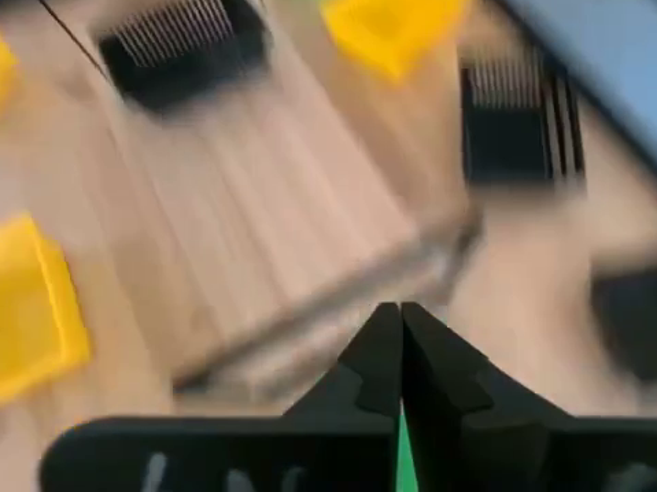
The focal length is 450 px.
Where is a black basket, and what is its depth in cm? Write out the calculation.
Position in the image: (521, 134)
Edge pixels: (463, 120), (578, 116)
Span in the image = √((578 - 463)² + (120 - 116)²) = 115 px
Actual span ≈ 12.1 cm
Distance from the camera = focal length × actual span / span in the image = 450 × 12.1 / 115 = 47.3 cm
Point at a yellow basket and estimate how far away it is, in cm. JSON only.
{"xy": [4, 329], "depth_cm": 44.1}
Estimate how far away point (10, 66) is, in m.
0.547
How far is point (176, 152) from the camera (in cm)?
50.4
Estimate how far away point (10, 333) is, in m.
0.443
